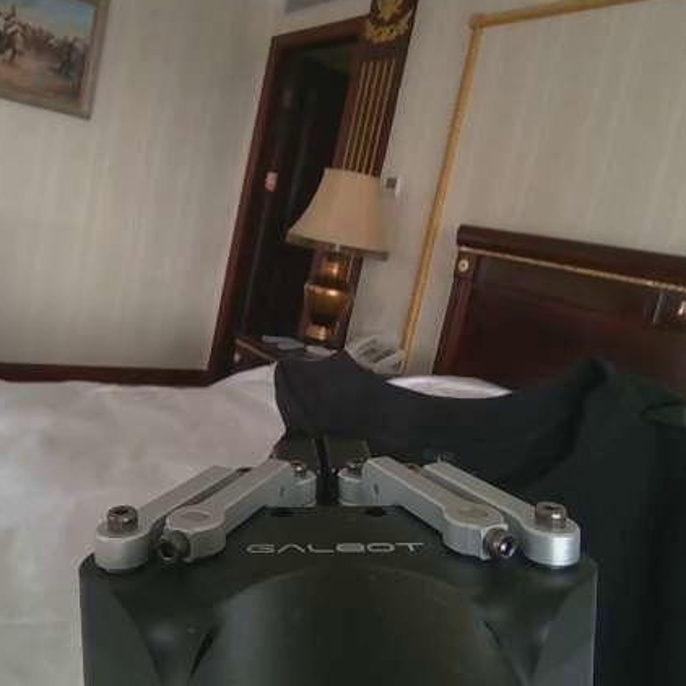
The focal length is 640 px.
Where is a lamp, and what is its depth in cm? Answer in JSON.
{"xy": [340, 223], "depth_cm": 253.2}
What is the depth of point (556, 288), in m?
2.05
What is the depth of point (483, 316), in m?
2.27
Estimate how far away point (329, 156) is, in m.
3.72
